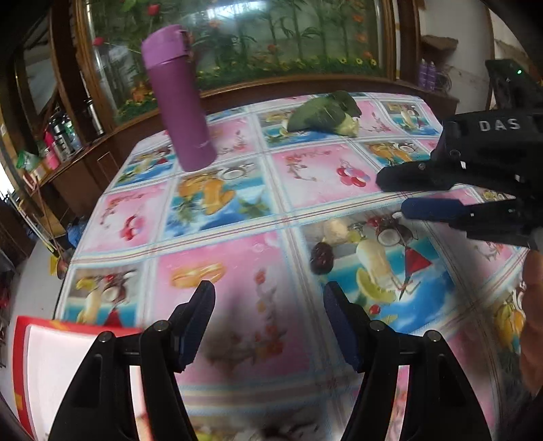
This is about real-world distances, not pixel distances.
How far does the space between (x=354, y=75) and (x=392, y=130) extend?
97.6 centimetres

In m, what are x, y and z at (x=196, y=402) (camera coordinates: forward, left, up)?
(0.104, 0.052, -0.123)

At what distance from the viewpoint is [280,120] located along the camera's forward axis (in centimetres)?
36.7

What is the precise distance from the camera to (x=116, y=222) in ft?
0.796

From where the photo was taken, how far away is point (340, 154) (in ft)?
0.918

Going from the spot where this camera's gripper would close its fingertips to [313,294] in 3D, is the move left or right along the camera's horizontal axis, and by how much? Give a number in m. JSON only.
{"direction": "right", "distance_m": 0.034}

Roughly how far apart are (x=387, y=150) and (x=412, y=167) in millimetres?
227

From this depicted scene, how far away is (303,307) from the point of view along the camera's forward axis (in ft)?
0.483

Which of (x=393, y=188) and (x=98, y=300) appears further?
(x=98, y=300)

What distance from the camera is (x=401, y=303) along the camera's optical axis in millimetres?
133

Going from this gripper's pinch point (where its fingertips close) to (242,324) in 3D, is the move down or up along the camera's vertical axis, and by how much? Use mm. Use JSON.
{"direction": "down", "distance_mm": 36}

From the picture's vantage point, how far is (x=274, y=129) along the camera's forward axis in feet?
1.177

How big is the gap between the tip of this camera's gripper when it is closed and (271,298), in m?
0.031

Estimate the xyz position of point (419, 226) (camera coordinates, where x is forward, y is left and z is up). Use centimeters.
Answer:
(17.6, -15.6, 0.4)

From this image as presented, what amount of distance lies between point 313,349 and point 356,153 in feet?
0.875

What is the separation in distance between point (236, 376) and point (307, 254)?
0.374 ft

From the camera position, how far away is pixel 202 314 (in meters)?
0.093

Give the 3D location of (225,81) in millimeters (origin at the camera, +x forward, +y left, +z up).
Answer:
(935, 245, 824)

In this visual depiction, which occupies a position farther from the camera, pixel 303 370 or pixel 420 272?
pixel 420 272

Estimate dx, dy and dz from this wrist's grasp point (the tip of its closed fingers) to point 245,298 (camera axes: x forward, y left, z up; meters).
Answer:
(0.028, 0.018, -0.019)

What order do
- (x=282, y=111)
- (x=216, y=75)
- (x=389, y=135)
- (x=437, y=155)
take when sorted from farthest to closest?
(x=216, y=75), (x=282, y=111), (x=389, y=135), (x=437, y=155)

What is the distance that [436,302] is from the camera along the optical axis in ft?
0.410

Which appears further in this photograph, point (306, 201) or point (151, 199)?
point (151, 199)

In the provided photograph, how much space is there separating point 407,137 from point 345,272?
33.5cm

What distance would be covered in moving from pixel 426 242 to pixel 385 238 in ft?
0.157

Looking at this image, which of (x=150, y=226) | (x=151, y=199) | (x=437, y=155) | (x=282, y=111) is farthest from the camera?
(x=282, y=111)

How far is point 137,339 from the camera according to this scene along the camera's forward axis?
0.222 ft
